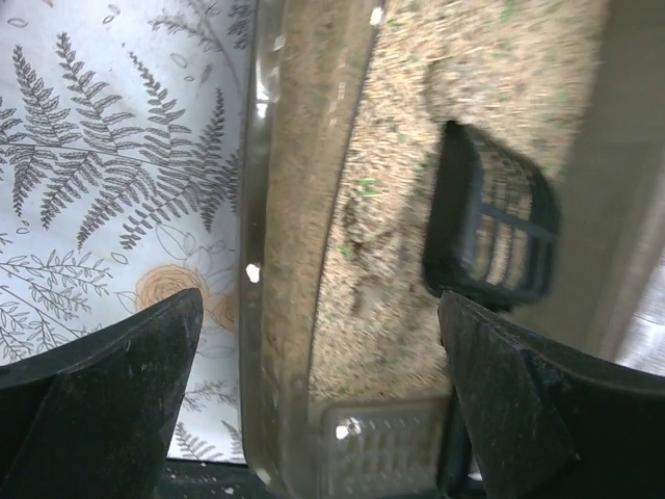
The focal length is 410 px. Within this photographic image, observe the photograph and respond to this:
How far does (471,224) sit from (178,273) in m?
0.17

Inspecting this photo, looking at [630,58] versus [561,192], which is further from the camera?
[561,192]

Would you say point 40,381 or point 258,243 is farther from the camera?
point 258,243

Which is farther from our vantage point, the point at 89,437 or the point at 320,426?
the point at 320,426

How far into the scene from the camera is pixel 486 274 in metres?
0.22

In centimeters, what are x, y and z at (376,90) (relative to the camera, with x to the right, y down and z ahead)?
(2.8, -8.8, 22.0)

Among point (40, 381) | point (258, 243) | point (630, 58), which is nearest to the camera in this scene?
point (40, 381)

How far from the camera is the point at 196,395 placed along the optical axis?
0.27 m

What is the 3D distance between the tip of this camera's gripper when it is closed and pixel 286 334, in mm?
41

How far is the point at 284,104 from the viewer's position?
0.16m

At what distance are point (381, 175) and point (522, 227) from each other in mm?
87

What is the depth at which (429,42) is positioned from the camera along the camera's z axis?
220 mm

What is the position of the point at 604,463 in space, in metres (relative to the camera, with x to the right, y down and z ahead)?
(0.045, 0.033, 0.064)

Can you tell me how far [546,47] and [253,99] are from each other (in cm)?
20.1

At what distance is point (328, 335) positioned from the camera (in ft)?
0.91

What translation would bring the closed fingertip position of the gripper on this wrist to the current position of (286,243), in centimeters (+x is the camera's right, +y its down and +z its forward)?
(-1.5, -2.2, 2.1)

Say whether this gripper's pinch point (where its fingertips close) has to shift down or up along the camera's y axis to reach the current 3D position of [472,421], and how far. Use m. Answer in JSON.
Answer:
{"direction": "down", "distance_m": 0.031}

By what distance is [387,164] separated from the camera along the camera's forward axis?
237 millimetres

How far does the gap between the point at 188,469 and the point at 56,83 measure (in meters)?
0.25

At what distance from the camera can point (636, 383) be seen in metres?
0.07

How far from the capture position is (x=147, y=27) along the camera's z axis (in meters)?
0.19

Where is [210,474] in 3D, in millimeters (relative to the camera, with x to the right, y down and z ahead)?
(-83, 161, 295)

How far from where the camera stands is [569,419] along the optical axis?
0.07 m

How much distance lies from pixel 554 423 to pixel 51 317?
0.24 m

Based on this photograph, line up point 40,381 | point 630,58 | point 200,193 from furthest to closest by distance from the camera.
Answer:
point 630,58 → point 200,193 → point 40,381

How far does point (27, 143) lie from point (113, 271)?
0.07 meters

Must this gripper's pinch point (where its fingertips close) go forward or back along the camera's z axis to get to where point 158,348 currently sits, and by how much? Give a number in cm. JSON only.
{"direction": "back", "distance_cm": 3.7}
